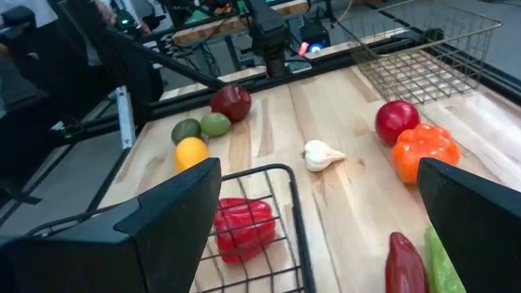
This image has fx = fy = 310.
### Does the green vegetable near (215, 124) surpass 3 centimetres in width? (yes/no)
Yes

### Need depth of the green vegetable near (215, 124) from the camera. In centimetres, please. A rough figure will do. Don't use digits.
Sixty centimetres

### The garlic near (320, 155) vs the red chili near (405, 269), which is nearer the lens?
The red chili

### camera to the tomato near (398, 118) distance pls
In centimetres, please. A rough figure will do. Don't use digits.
Forty-four centimetres

